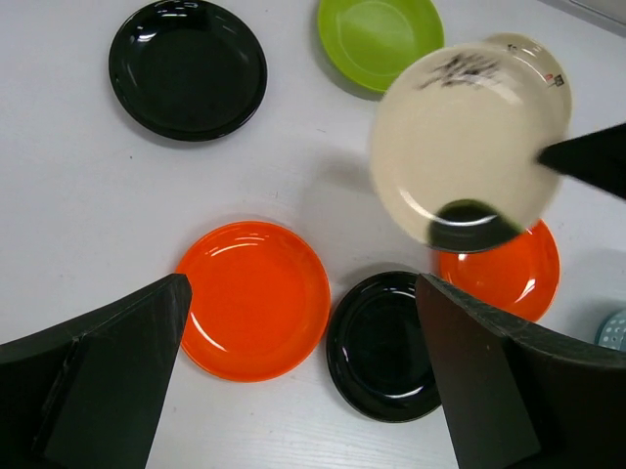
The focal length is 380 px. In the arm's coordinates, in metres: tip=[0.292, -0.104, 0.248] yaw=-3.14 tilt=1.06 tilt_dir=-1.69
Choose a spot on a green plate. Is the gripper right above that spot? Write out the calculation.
Green plate: pixel (373, 38)
Spot straight below the gripper: (259, 294)
Offset right in the picture ≈ 0.122 m
Offset up in the picture ≈ 0.291 m
Picture right, in the arm's axes = (cos(yaw), sin(yaw)) = (cos(-3.14), sin(-3.14)) = (-1.000, -0.002)
Picture up, in the arm's axes = (-sin(yaw), cos(yaw)) = (0.002, -1.000)
Move = offset right × picture right + offset up × picture up = 0.122 × (-1.000, -0.002) + 0.291 × (0.002, -1.000) = (-0.121, -0.291) m
Target = tip + move = (0.292, -0.104) + (-0.121, -0.291) = (0.171, -0.395) m
Distance to move = √((-0.121)² + (-0.291)²) = 0.315 m
Lined up (within 0.02 m)? 0.315 ≥ 0.02, so no
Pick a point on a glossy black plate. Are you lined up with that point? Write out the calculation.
Glossy black plate: pixel (188, 67)
Spot straight below the gripper: (259, 294)
Offset right in the picture ≈ -0.078 m
Offset up in the picture ≈ 0.227 m
Picture right, in the arm's axes = (cos(yaw), sin(yaw)) = (cos(-3.14), sin(-3.14)) = (-1.000, -0.002)
Picture up, in the arm's axes = (-sin(yaw), cos(yaw)) = (0.002, -1.000)
Move = offset right × picture right + offset up × picture up = -0.078 × (-1.000, -0.002) + 0.227 × (0.002, -1.000) = (0.078, -0.227) m
Target = tip + move = (0.292, -0.104) + (0.078, -0.227) = (0.370, -0.331) m
Distance to move = √(0.078² + (-0.227)²) = 0.240 m
Lined up (within 0.02 m)? 0.240 ≥ 0.02, so no
